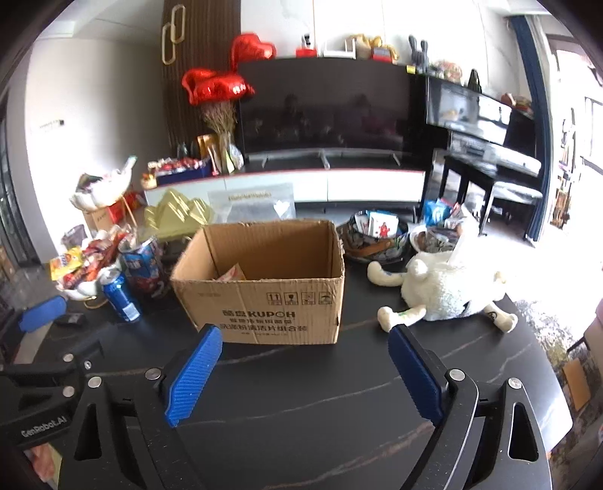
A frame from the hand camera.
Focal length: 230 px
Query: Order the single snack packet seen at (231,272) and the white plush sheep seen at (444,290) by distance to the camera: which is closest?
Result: the white plush sheep
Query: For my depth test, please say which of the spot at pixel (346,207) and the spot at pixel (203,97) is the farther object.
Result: the spot at pixel (346,207)
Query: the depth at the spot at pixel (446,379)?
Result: 6.8 cm
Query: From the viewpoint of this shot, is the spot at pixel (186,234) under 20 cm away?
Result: no
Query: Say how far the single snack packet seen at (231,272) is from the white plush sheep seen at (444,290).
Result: 39.2 cm
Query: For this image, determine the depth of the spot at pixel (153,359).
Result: 32.9 cm
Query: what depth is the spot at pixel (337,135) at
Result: 146.8 cm
